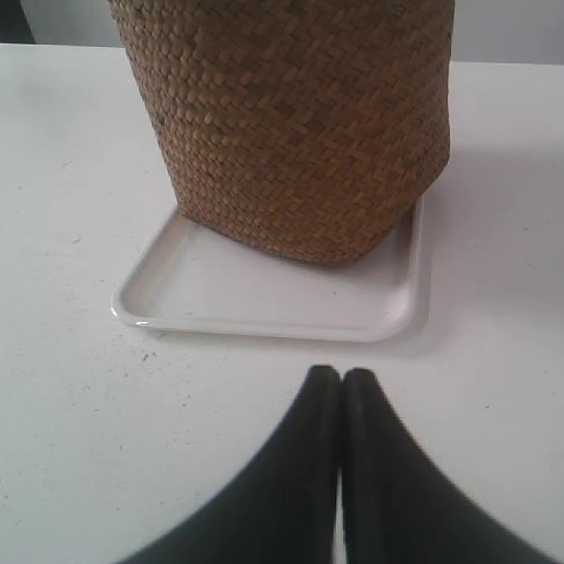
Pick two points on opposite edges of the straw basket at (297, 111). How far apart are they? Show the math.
Real size ≈ 19.9 cm
Edges: (155, 132), (448, 132)
Apparent size = 448 − 155 = 293 px
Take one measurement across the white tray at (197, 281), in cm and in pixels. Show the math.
Real size ≈ 19.8 cm
Edges: (125, 281), (418, 270)
Apparent size = √((418 − 125)² + (281 − 270)²) = 293 px
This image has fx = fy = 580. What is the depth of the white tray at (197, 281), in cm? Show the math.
Depth = focal length × real size ÷ apparent size = 580 × 19.8 ÷ 293 = 39.2 cm
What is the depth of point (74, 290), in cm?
40.1
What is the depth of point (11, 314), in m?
0.385
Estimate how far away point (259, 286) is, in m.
0.390
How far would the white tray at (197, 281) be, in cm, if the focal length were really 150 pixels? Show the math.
Depth = focal length × real size ÷ apparent size = 150 × 19.8 ÷ 293 = 10.1 cm
